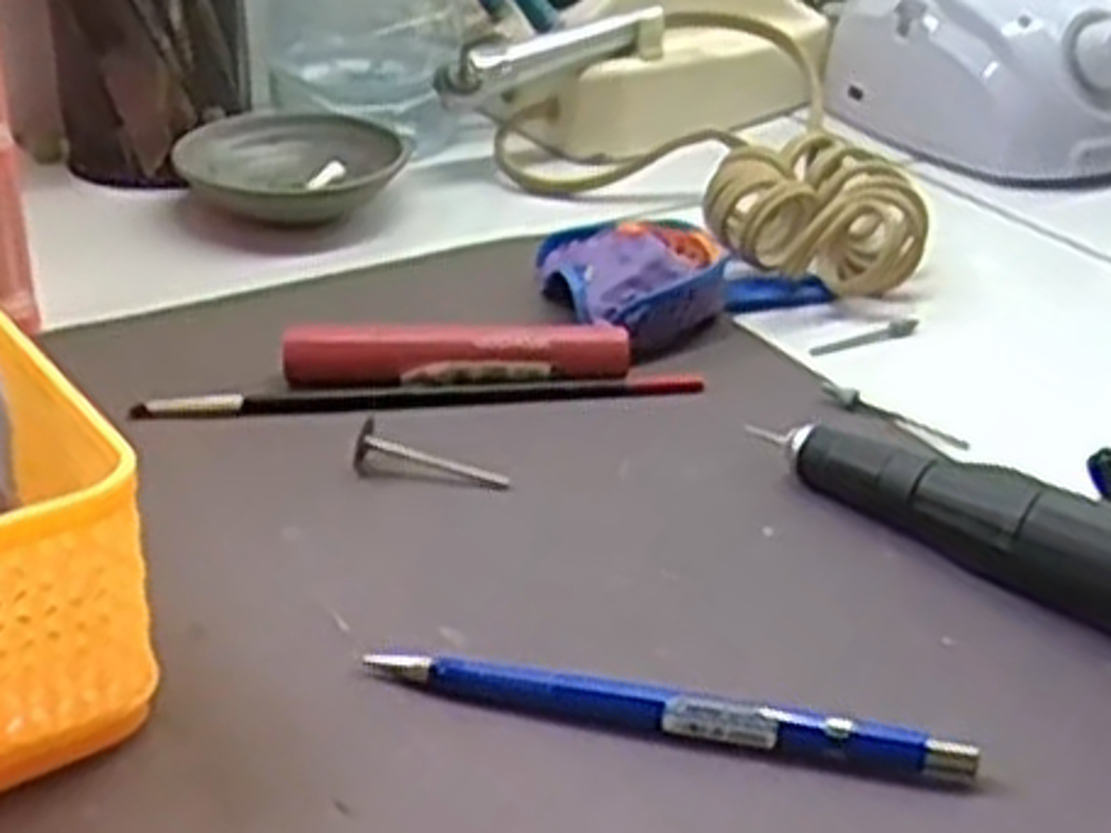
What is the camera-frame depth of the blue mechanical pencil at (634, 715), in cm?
34.5
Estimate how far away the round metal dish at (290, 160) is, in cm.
61.5
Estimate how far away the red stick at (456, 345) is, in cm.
48.2
